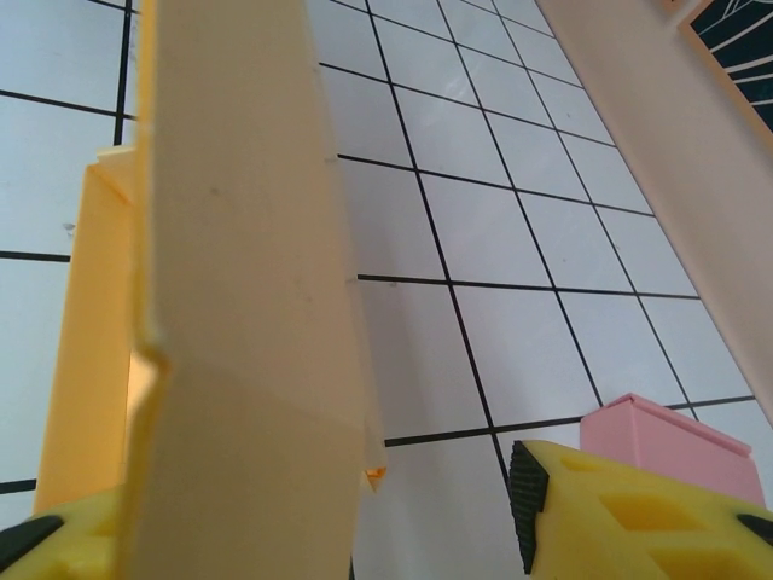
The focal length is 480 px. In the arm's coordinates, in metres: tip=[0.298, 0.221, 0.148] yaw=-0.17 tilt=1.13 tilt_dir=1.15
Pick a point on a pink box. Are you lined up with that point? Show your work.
Pink box: pixel (634, 431)
Going straight down, the gripper lands at: (239, 552)
Gap right in the picture ≈ 0.202 m
Gap up in the picture ≈ 0.064 m
Picture right, in the arm's axes = (cos(yaw), sin(yaw)) = (cos(-0.17), sin(-0.17)) = (0.986, -0.169)
Picture up, in the arm's axes = (-sin(yaw), cos(yaw)) = (0.169, 0.986)
Move = gap right × picture right + gap up × picture up = 0.202 × (0.986, -0.169) + 0.064 × (0.169, 0.986) = (0.210, 0.029) m
New position = tip + move = (0.298, 0.221) + (0.210, 0.029) = (0.508, 0.250) m
Length of the move = √(0.210² + 0.029²) = 0.212 m
Lined up (within 0.02 m)? 0.212 ≥ 0.02, so no
